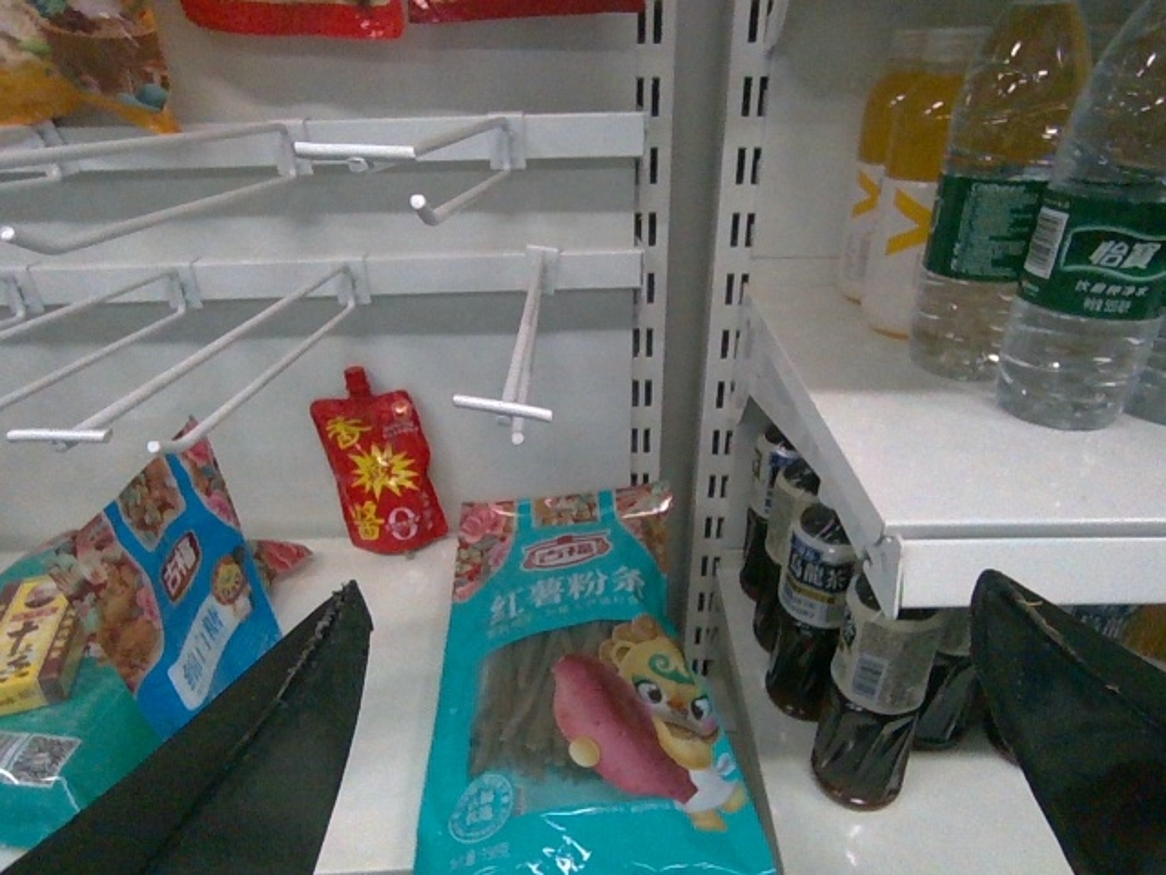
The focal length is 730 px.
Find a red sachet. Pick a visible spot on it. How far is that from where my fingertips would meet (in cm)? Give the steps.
Where the fingertips would meet: at (662, 621), depth ≈ 10.0 cm
Red sachet: at (370, 432), depth ≈ 64.9 cm
Ahead = object depth - fingertip depth = 64.9 - 10.0 = 54.9 cm
Right of the fingertips ≈ -21.1 cm
Down from the fingertips ≈ -4.3 cm
Distance = √(ahead² + right² + down²) = √(54.9² + (-21.1)² + (-4.3)²) = 59.0 cm
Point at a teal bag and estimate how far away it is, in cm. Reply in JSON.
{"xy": [580, 746], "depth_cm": 44.3}
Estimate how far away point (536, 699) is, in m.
0.486
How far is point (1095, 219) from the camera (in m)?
0.333
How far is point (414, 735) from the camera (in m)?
0.506
